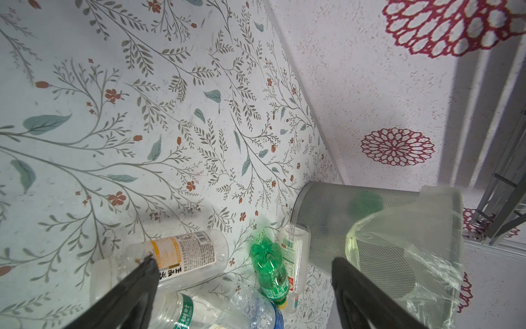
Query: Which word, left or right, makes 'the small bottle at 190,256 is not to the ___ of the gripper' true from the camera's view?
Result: Right.
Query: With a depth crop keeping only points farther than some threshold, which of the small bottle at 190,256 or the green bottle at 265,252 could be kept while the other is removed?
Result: The green bottle.
